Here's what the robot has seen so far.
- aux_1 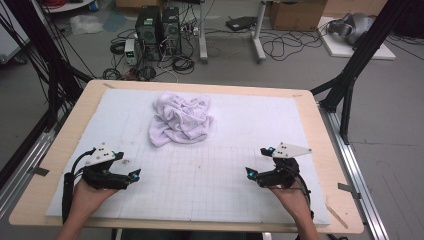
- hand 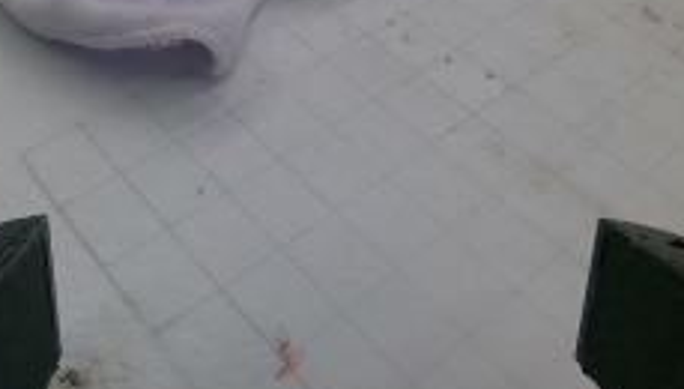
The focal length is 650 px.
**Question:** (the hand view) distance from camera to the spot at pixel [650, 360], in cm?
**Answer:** 9.0

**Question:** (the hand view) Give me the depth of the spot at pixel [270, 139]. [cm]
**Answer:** 19.3

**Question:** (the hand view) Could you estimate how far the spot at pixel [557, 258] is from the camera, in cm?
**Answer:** 18.0

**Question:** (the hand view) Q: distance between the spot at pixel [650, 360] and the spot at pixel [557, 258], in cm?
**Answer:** 9.2

